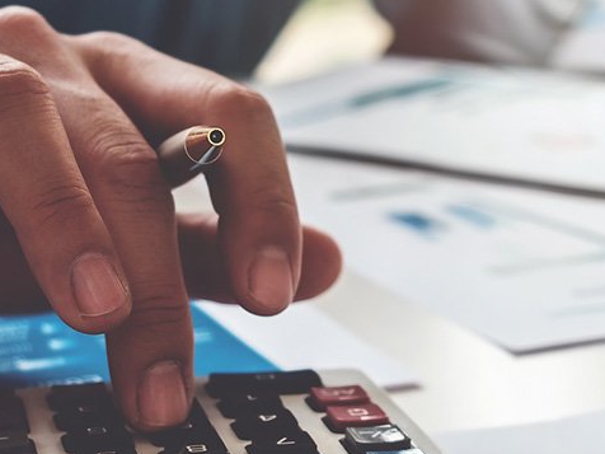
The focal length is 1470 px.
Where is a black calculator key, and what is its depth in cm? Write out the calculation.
Pixel: (262, 382)
Edge pixels: (206, 385), (322, 380)
Size in the image = √((322 − 206)² + (385 − 380)²) = 116 px
Physical size ≈ 3.1 cm
Distance = focal length × physical size ÷ size in the image = 1470 × 3.1 ÷ 116 = 39.3 cm
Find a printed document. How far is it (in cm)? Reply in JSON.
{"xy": [509, 258], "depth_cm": 57.6}
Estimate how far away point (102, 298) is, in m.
0.36
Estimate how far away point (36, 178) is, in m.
0.38
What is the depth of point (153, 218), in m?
0.39
